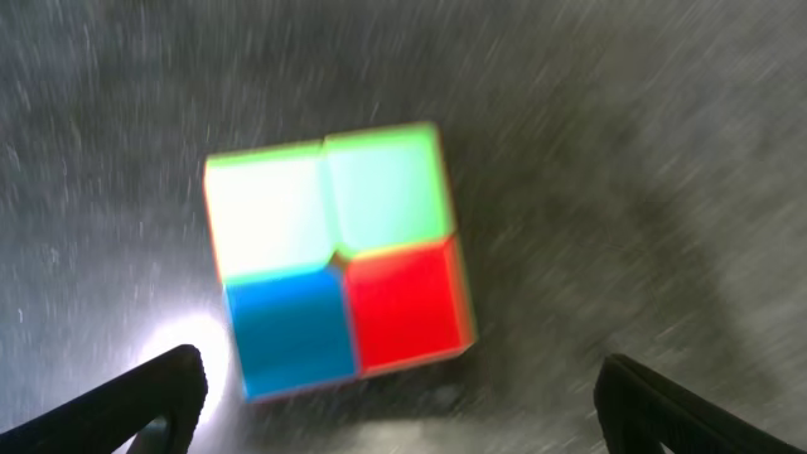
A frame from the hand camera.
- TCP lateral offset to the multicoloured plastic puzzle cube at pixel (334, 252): Left by 1.4cm
